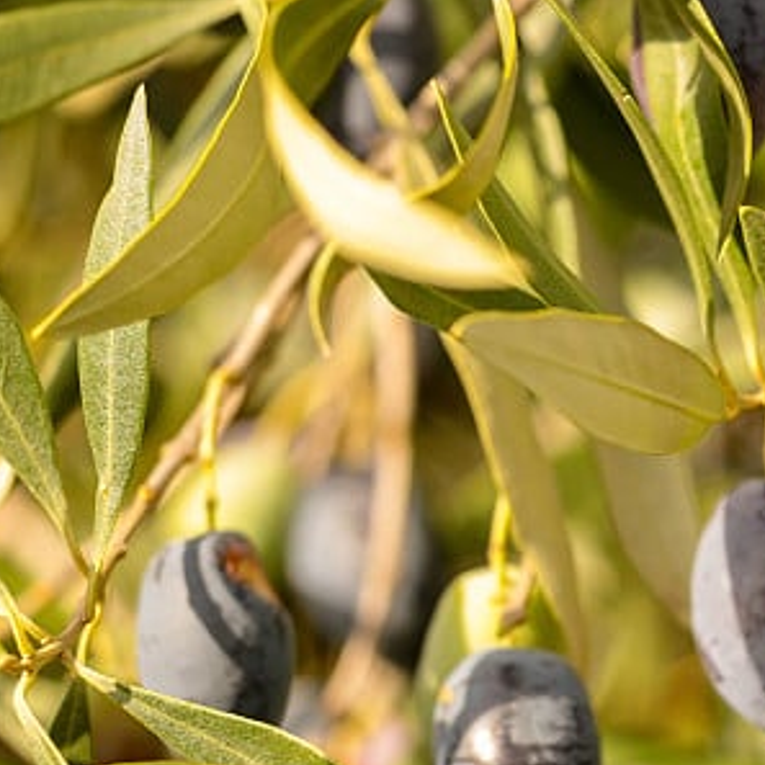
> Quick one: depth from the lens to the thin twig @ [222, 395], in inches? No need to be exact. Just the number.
12
